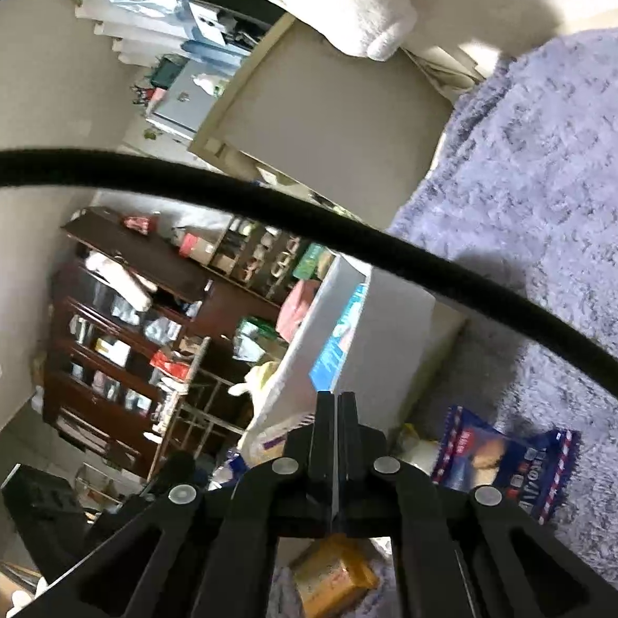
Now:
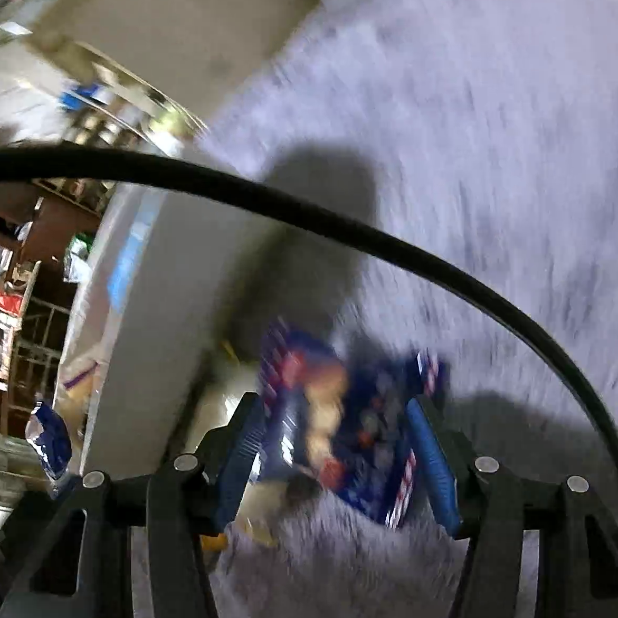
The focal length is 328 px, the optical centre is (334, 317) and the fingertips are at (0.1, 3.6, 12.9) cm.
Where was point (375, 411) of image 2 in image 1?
[522, 476]
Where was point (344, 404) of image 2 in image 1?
[499, 468]
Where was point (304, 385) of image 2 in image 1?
[471, 453]
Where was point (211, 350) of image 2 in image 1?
[396, 428]
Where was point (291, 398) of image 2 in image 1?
[461, 457]
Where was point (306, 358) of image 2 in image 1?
[474, 433]
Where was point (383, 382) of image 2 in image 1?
[530, 455]
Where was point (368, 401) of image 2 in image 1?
[518, 468]
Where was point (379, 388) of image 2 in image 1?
[527, 459]
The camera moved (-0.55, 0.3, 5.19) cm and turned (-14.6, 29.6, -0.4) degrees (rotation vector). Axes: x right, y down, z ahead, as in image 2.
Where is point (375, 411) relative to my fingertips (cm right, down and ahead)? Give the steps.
Same point in image 1: (522, 476)
Lens distortion: too large to triangulate
Estimated depth: about 14.1 cm
Right of the camera: about 1.8 cm
Down from the camera: about 4.2 cm
From the fingertips = (right, down, depth) - fingertips = (1.8, 4.2, 14.1) - (0.1, 3.6, 12.9) = (1.7, 0.6, 1.2) cm
Is that point where the fingertips would close? maybe
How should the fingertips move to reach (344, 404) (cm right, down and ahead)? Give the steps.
Same point in image 1: (499, 468)
Lens distortion: too large to triangulate
Estimated depth: about 14.1 cm
Right of the camera = (x - centre x) * depth / focal length = (344 - 334) * 14.1 / 328 = 0.4 cm
Down from the camera = (y - centre y) * depth / focal length = (404 - 317) * 14.1 / 328 = 3.7 cm
From the fingertips = (right, down, depth) - fingertips = (0.4, 3.7, 14.1) - (0.1, 3.6, 12.9) = (0.3, 0.1, 1.2) cm
Is that point where the fingertips would close? maybe
